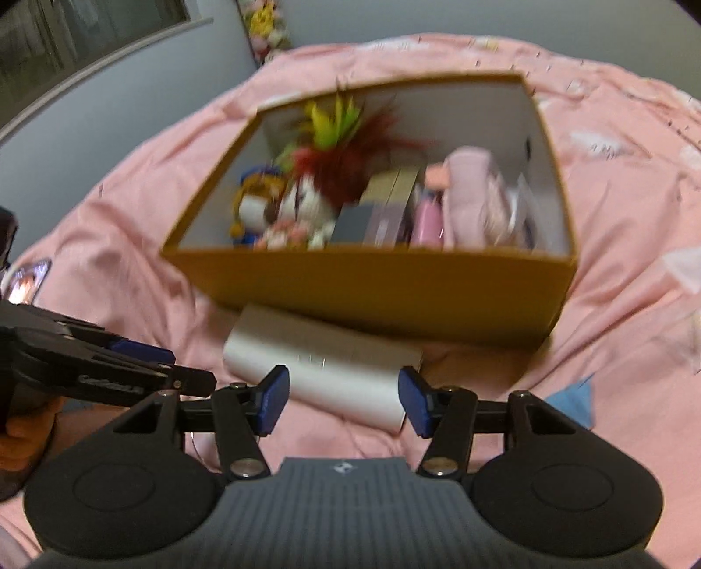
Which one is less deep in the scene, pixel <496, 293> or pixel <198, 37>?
pixel <496, 293>
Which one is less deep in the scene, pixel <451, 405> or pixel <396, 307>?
pixel <451, 405>
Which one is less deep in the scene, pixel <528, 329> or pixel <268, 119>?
pixel <528, 329>
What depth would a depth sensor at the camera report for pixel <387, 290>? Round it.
19 cm
